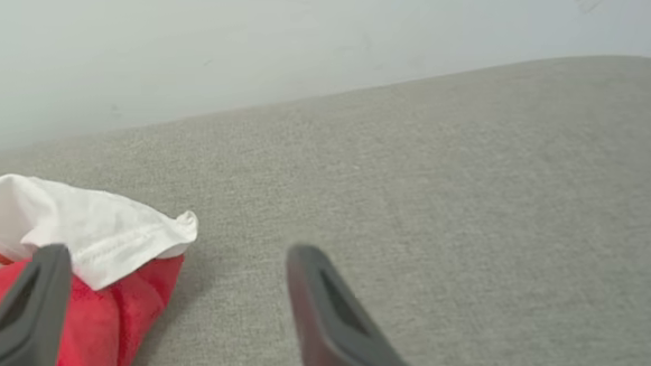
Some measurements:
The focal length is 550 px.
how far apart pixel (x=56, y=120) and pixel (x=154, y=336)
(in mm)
418mm.

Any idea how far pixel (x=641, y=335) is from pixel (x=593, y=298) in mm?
22mm.

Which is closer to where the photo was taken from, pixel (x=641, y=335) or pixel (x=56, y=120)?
Pixel (x=641, y=335).

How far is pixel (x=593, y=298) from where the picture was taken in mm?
259mm.

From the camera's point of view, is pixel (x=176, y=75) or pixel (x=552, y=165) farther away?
Pixel (x=176, y=75).

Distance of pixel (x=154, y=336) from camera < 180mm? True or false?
False.

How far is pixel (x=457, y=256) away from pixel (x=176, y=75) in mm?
386mm.

